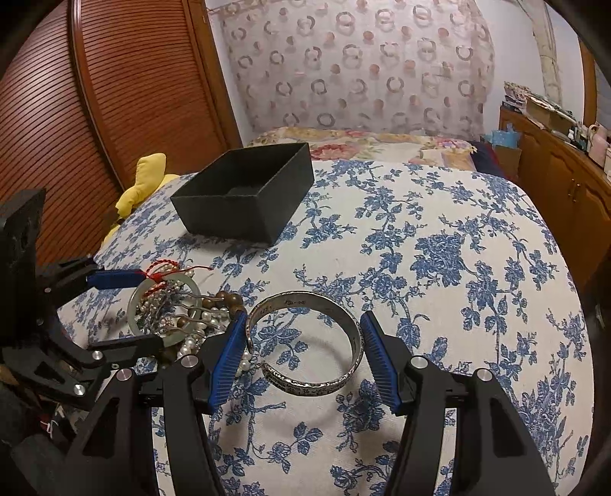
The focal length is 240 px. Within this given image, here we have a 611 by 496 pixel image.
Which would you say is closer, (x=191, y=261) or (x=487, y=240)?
(x=487, y=240)

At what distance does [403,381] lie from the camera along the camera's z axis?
0.069m

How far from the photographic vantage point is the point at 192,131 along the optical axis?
1011 millimetres

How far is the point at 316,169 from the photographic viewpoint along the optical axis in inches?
12.93

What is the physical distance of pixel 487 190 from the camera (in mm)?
232

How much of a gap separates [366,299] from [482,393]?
0.385 ft

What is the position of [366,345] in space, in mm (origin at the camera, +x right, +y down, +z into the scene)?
(29, 42, 104)

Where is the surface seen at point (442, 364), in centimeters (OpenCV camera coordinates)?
(8.7, 6.8, 11.9)

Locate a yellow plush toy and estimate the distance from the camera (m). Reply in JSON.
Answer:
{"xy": [147, 179], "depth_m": 0.579}

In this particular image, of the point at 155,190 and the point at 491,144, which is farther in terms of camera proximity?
the point at 491,144

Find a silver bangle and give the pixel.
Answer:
(306, 343)

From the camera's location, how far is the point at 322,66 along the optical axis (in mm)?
1480

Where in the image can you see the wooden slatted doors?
[96,115]

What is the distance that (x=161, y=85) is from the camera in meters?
0.724

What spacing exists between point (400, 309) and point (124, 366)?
0.190 metres

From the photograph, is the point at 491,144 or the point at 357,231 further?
the point at 491,144

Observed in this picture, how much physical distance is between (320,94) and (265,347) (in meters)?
2.118

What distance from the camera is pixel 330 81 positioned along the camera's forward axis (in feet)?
5.118

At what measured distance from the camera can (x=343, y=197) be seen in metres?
0.264

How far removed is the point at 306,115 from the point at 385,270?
2120 mm

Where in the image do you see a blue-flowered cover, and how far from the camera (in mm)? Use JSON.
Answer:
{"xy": [439, 267], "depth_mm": 171}
